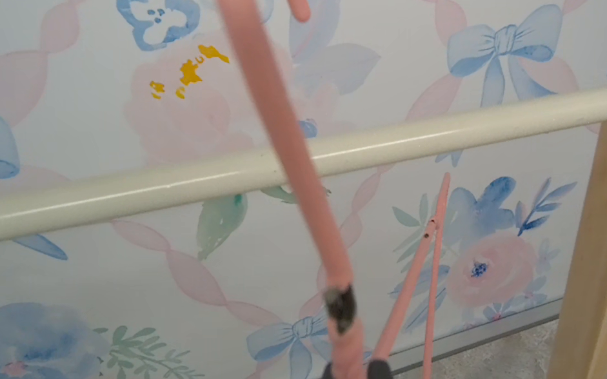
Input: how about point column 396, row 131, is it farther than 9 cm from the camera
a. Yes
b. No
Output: a.
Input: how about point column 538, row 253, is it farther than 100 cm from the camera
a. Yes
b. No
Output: b.
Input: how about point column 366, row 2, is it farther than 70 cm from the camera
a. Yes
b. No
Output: b.
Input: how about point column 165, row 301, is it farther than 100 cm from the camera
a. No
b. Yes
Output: a.
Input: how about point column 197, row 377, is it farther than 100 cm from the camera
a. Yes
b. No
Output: b.
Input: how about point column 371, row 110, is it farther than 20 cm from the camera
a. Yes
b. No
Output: a.
